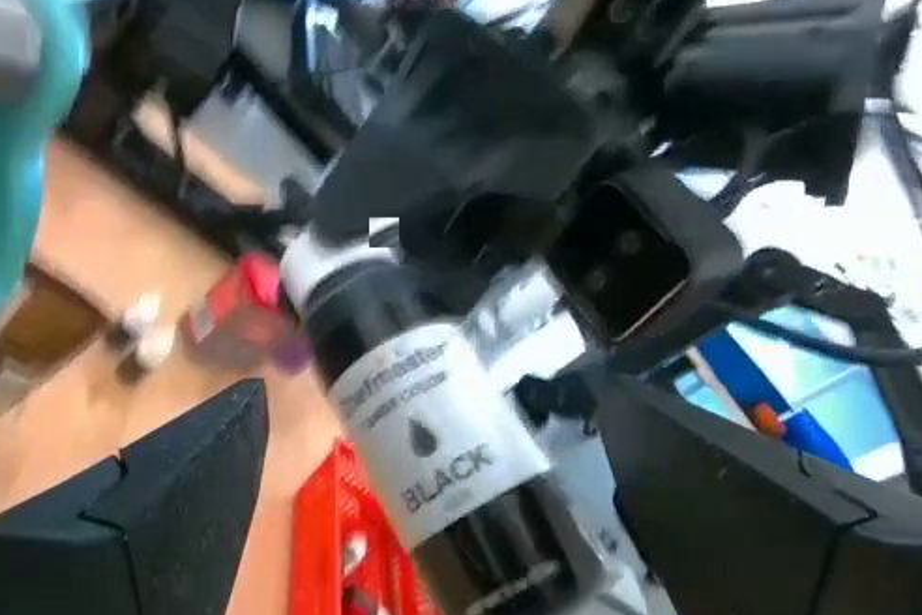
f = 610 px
planar TCP move to the white cap at (313,259): Left: 2.5cm, then up: 1.2cm
gripper centering move for the small dark bottle: Right: 0.5cm, then down: 1.5cm
end effector to the white cap at (313,259) axial: 4.6cm
